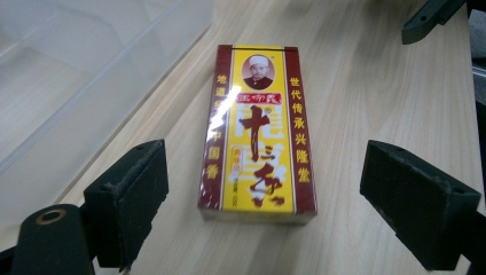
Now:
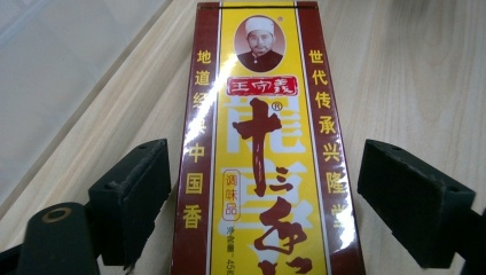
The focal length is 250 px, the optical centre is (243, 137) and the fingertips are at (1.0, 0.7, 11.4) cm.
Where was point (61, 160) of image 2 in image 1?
[119, 144]
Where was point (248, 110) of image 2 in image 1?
[249, 112]
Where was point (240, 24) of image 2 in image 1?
[245, 60]
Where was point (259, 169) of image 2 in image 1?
[255, 146]
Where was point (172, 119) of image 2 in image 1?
[196, 120]
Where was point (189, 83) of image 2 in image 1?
[212, 94]
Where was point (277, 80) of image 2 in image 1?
[269, 95]
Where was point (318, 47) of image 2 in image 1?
[296, 76]
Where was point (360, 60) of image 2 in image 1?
[329, 87]
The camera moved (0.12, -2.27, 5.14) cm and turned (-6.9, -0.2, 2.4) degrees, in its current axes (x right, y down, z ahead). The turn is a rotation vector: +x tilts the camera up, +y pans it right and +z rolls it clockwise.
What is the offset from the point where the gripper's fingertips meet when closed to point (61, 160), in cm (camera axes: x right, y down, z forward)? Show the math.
In image 1: (119, 144)
Lens distortion: small
With the camera's turn undone = (119, 144) rotated by (6.9, 0.2, -2.4) degrees = (120, 119)
Shift in x = 120 - 61 = 59 px
Pixels from centre = 120 - 243 = -123 px
Depth = (focal length × move right - pixels from centre × move ahead) / shift = (250 × 0.12 - (-123) × 5.14) / 59 = (30 - (-632.22)) / 59 = 662.22 / 59 = 11.2 cm
Right of the camera ≈ -8.3 cm
Down from the camera ≈ 1.1 cm
From the fingertips = (right, down, depth) - fingertips = (-8.3, 1.1, 11.2) - (1.0, 0.7, 11.4) = (-9.3, 0.4, -0.2) cm
Between the fingers? no
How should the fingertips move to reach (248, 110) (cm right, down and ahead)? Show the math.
In image 1: (249, 112)
Lens distortion: small
With the camera's turn undone = (249, 112) rotated by (6.9, 0.2, -2.4) degrees = (248, 81)
Shift in y = 81 - 110 = -29 px
Pixels from centre = 81 - 137 = -56 px
Depth = (focal length × move down - pixels from centre × move ahead) / shift = (250 × (-2.27) - (-56) × 5.14) / (-29) = (-567.5 - (-287.84)) / (-29) = -279.66 / (-29) = 9.6 cm
Right of the camera = (x - centre x) × depth / focal length = (248 - 243) × 9.6 / 250 = 0.2 cm
Down from the camera = (y - centre y) × depth / focal length = (110 - 137) × 9.6 / 250 = -1.0 cm
From the fingertips = (right, down, depth) - fingertips = (0.2, -1.0, 9.6) - (1.0, 0.7, 11.4) = (-0.8, -1.7, -1.8) cm
Between the fingers? no
